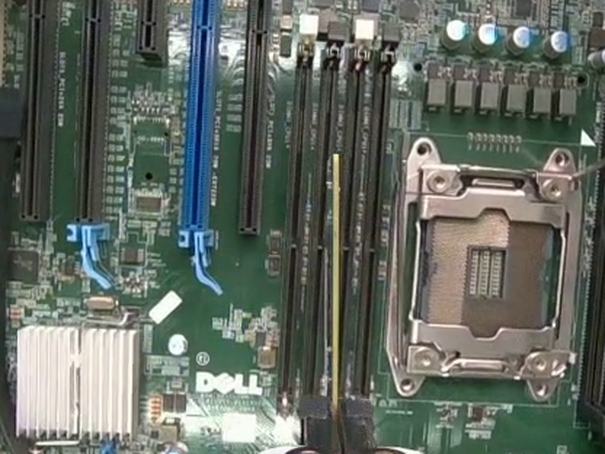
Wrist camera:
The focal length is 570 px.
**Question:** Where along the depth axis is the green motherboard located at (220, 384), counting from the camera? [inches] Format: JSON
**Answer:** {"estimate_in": 9.1}

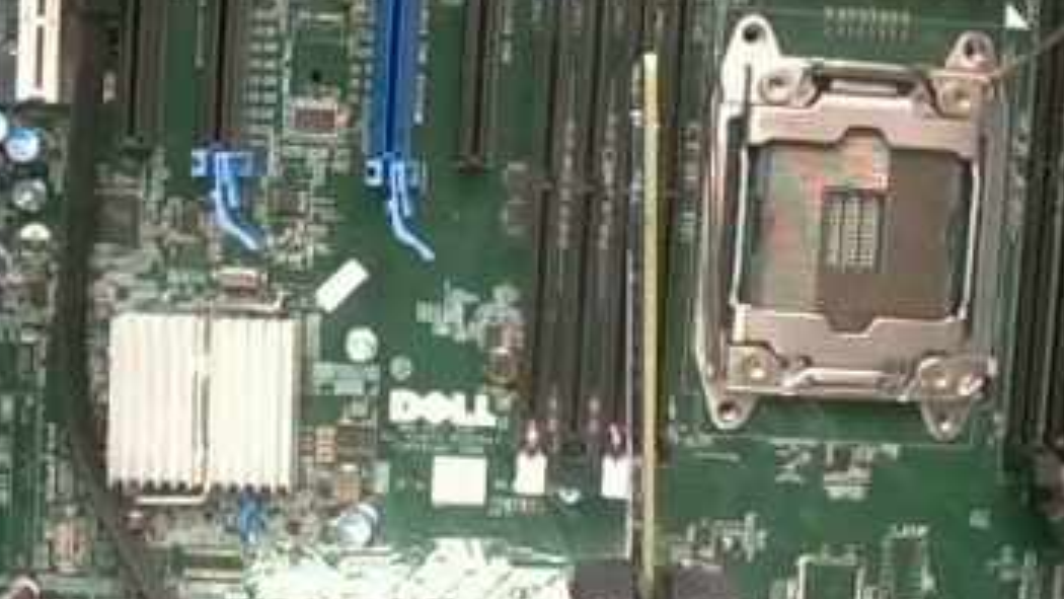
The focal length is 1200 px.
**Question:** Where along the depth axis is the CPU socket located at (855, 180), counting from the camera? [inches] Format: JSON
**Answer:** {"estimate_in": 11.8}

